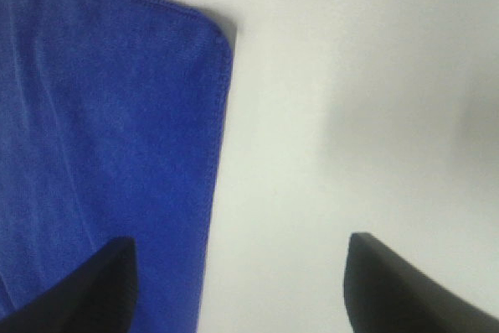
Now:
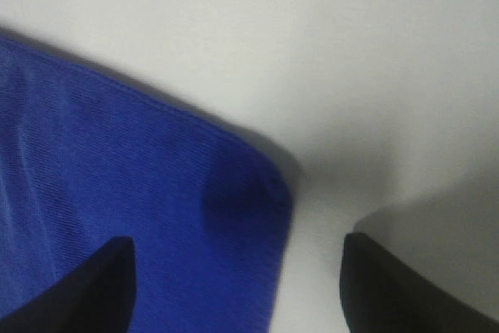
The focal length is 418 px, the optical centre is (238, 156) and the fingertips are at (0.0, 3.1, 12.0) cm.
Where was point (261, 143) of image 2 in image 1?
[212, 16]
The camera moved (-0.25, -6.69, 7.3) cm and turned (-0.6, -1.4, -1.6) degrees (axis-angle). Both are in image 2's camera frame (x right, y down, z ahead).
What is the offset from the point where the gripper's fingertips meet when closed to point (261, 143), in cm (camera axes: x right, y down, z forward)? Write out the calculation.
Same point in image 1: (212, 16)
Lens distortion: small
Corrected for the turn = (212, 16) rotated by (0.6, 1.4, 1.6) degrees = (226, 11)
Disparity in y = 11 - 143 = -132 px
Pixels from centre = 11 - 156 = -145 px
Depth = (focal length × move down - pixels from centre × move ahead) / disparity = (418 × (-6.69) - (-145) × 7.3) / (-132) = (-2796.42 - (-1058.5)) / (-132) = -1737.92 / (-132) = 13.2 cm
Right of the camera = (x - centre x) × depth / focal length = (261 - 238) × 13.2 / 418 = 0.7 cm
Down from the camera = (y - centre y) × depth / focal length = (143 - 156) × 13.2 / 418 = -0.4 cm
Offset = (right, down, depth) - fingertips = (0.7, -0.4, 13.2) - (0.0, 3.1, 12.0) = (0.7, -3.5, 1.2) cm
Would the fingertips close on that exact spot? no
